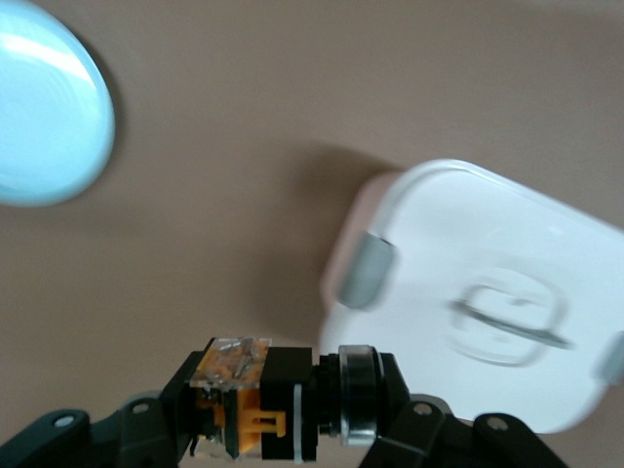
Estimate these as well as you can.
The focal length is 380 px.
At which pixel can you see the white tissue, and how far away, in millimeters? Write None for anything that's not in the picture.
None
How far is the spot at (297, 216) away from the blue plate at (44, 117)? Write None for anything that's not in the picture.
281 mm
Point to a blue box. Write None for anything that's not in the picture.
None
